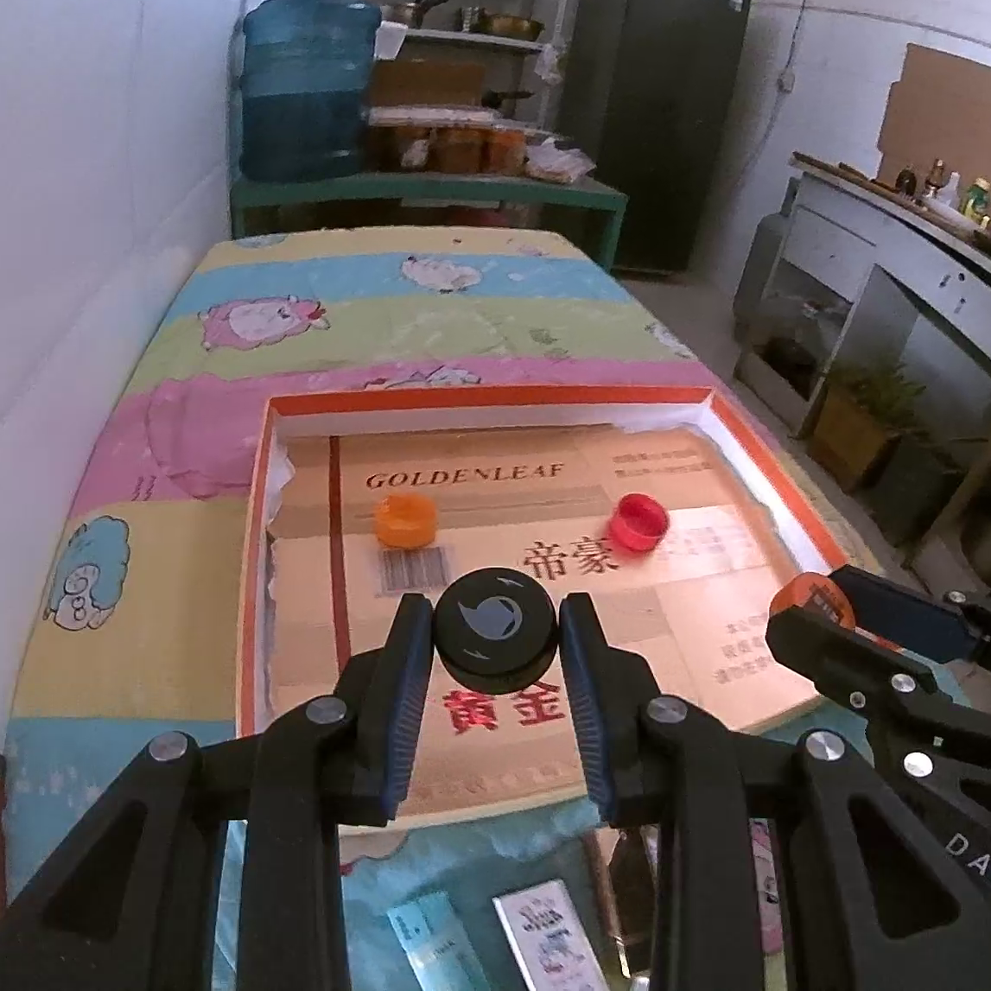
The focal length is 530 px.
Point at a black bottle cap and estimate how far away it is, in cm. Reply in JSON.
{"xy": [492, 622], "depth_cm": 11.8}
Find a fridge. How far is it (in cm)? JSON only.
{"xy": [656, 48], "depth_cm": 146.7}
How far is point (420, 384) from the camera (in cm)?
36.6
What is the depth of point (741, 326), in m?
1.742
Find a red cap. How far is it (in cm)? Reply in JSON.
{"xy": [641, 521], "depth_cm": 27.5}
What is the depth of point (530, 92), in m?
1.726
